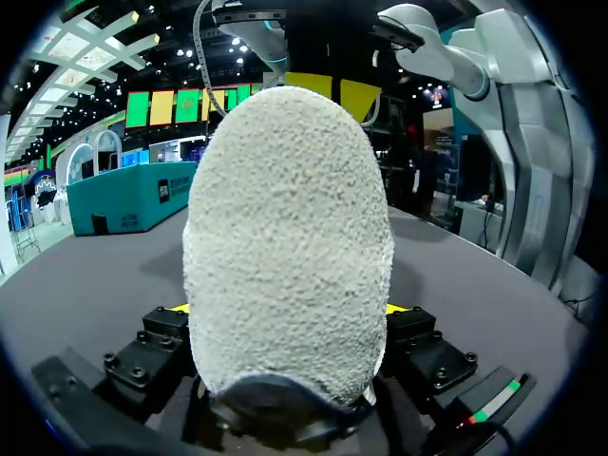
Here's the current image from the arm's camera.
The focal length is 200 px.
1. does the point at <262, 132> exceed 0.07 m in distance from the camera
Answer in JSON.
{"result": false}
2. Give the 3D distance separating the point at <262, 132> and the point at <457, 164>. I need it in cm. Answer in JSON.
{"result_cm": 231.5}
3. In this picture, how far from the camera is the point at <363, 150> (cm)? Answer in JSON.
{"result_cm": 5.4}
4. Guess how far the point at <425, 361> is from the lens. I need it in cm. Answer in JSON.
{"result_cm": 4.4}
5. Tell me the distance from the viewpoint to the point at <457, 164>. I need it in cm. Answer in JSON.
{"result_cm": 151.4}
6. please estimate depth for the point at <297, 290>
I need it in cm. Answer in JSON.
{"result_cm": 4.6}
